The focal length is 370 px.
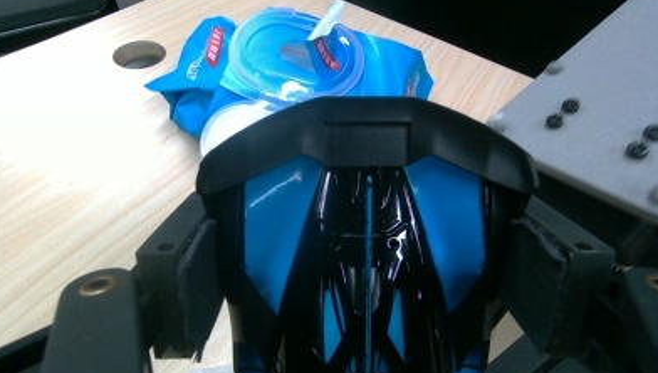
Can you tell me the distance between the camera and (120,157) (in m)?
0.276

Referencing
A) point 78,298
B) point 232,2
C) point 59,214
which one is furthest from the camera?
point 232,2

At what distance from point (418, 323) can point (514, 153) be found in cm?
4.0

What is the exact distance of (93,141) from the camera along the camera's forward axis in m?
0.282

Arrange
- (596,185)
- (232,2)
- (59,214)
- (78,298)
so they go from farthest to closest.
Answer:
(232,2), (59,214), (596,185), (78,298)

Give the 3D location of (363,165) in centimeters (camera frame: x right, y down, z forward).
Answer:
(0.7, -0.4, 7.1)

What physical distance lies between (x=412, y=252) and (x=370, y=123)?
0.093 ft

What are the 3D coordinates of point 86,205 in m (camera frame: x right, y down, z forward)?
(-0.168, 0.013, 0.247)

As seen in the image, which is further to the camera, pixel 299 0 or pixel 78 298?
pixel 299 0

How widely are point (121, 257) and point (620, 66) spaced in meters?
0.262

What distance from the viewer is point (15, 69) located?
1.054ft

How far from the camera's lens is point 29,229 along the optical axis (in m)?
0.231

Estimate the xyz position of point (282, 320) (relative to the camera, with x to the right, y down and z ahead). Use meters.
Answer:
(-0.011, 0.030, 0.083)

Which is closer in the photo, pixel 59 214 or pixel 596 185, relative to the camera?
pixel 596 185

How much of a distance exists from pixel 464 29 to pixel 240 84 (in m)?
0.408

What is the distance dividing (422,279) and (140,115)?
0.990 feet

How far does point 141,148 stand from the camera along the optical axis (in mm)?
284

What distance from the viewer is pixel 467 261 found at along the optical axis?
7.6 cm

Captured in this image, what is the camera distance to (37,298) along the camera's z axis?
0.680ft

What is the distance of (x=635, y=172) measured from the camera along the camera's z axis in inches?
3.63

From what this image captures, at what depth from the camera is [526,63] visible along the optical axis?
51.0 centimetres

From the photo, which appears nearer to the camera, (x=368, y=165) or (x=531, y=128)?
(x=368, y=165)

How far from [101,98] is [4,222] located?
0.129 meters
